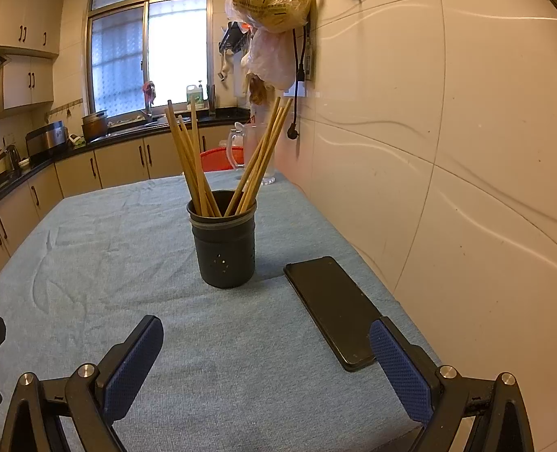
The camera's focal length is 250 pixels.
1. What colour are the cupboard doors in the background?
The cupboard doors are cream.
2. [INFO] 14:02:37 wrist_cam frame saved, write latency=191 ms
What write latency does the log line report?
191 ms
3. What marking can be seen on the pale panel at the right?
Thin curved lines
4. please estimate depth for the black phone at pixel (x=336, y=310)
261 millimetres
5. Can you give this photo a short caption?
Sticks in a pot on a kitchen table
